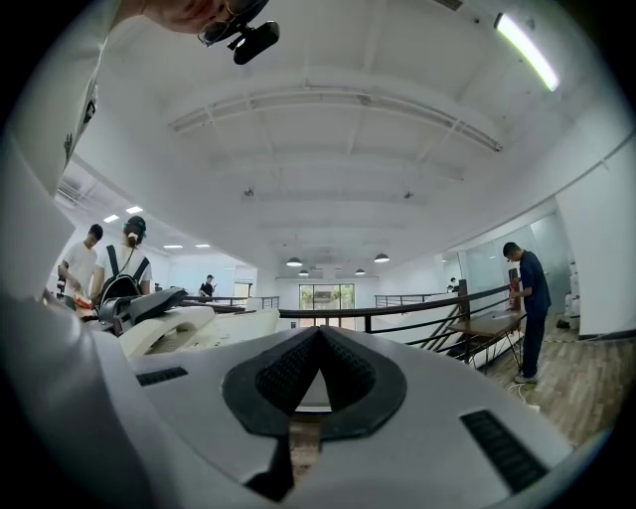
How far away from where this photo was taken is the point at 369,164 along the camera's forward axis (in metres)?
2.68

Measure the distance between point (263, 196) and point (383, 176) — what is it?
308.3 cm

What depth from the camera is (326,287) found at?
8.11m

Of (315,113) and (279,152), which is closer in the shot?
(315,113)

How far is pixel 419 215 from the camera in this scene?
4.38 metres

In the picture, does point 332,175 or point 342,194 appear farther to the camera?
point 342,194

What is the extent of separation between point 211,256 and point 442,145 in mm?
8570

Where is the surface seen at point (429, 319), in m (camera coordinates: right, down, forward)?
(2.335, 1.433, 2.579)

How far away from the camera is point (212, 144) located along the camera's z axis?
6.889ft

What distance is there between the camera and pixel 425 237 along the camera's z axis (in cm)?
418.0

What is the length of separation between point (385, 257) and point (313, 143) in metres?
3.97

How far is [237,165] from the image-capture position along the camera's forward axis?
2646mm

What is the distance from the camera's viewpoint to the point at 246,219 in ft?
15.40

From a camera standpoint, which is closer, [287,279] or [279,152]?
[279,152]

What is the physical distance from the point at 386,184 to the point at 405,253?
3090 millimetres

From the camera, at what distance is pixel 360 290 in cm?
805.0

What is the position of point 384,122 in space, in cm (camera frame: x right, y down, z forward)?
(106.0, -210.3, 187.9)

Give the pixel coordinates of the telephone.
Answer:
(199, 333)
